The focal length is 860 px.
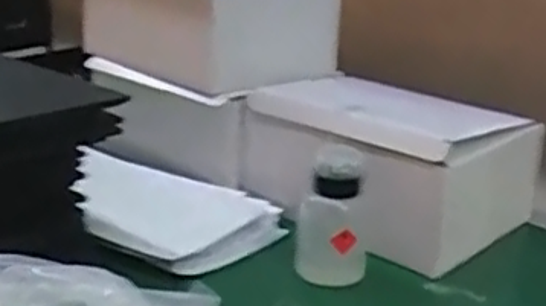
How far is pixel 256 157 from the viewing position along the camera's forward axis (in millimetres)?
890

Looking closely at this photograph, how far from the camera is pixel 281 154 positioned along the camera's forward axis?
0.882 m

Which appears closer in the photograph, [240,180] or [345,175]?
[345,175]

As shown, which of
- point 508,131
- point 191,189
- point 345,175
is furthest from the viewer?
point 191,189

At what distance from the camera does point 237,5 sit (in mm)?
843

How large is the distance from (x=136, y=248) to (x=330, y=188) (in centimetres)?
18.5

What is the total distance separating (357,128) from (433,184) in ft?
0.305

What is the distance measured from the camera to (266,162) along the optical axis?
89.0cm

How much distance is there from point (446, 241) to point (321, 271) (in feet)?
0.402

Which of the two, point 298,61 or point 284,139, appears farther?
point 298,61

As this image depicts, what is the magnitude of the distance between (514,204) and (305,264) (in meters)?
0.249

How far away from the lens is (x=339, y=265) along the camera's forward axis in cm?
76.1

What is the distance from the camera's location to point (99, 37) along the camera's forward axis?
40.76 inches

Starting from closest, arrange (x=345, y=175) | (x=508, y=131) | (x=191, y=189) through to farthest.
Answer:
(x=345, y=175) < (x=508, y=131) < (x=191, y=189)

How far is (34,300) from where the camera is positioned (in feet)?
1.522

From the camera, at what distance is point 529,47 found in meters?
2.453

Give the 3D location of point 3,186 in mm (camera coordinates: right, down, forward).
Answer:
(-215, 27, 677)

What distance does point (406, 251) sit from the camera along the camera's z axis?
30.86 inches

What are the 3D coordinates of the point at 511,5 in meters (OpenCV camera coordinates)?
(0.669, -0.416, 2.430)

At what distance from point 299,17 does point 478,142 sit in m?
0.252

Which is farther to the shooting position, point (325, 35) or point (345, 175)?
point (325, 35)

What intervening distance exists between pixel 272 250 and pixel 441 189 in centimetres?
17.1

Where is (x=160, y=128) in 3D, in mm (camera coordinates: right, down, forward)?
(-119, -26, 910)
